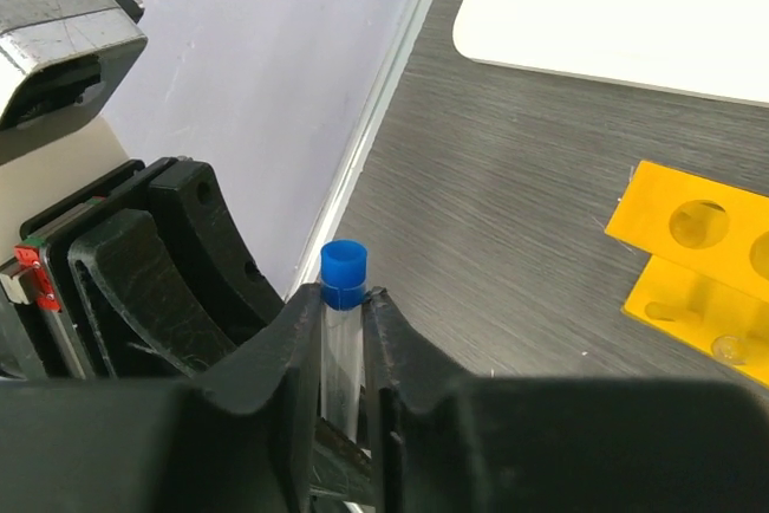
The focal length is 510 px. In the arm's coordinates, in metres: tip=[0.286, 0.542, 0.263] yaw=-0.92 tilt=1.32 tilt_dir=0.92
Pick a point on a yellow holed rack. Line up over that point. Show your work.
Yellow holed rack: pixel (744, 289)
Where the gripper would land: (632, 355)
Error right in the image ≈ 0.075 m
Error up in the image ≈ 0.014 m
Image right, in the arm's axes = (cos(yaw), sin(yaw)) = (cos(-0.92), sin(-0.92)) = (0.606, -0.796)
Image up, in the arm's axes = (-sin(yaw), cos(yaw)) = (0.796, 0.606)
Move = error right × image right + error up × image up = 0.075 × (0.606, -0.796) + 0.014 × (0.796, 0.606) = (0.057, -0.051) m
Goal = tip + move = (0.286, 0.542) + (0.057, -0.051) = (0.343, 0.491) m
Length of the move = √(0.057² + (-0.051)²) = 0.076 m
Lined up before moving (within 0.02 m)? 0.076 ≥ 0.02, so no
